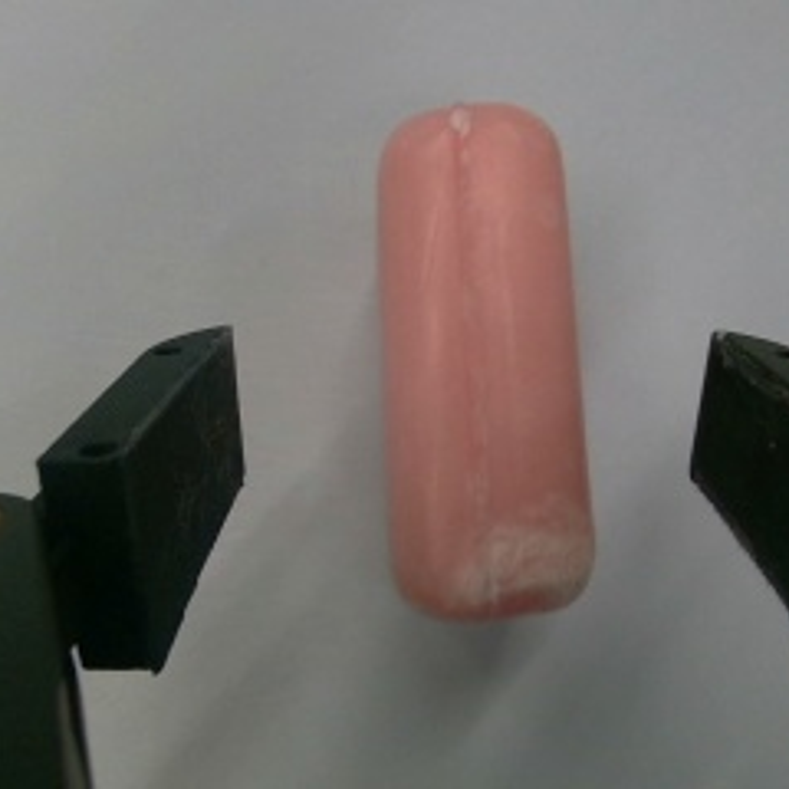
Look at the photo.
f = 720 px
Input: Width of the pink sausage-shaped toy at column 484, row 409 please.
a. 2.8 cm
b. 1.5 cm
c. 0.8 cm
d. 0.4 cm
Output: a
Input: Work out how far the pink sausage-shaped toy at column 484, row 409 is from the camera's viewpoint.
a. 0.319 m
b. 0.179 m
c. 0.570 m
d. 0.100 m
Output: d
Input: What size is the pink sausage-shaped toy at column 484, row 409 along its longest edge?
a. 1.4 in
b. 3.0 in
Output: b
